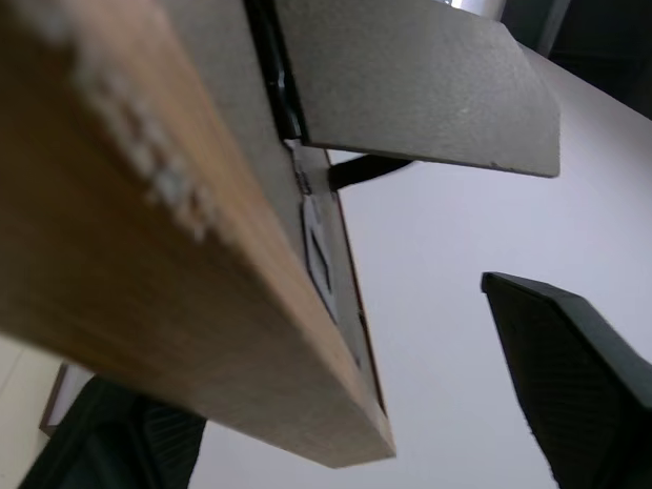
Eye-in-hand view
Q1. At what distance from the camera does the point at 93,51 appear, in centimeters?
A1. Approx. 3.1 cm

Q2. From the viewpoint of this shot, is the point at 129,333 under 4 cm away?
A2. No

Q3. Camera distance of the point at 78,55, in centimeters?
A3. Approx. 3.0 cm

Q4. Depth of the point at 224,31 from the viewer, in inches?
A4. Approx. 2.7 in

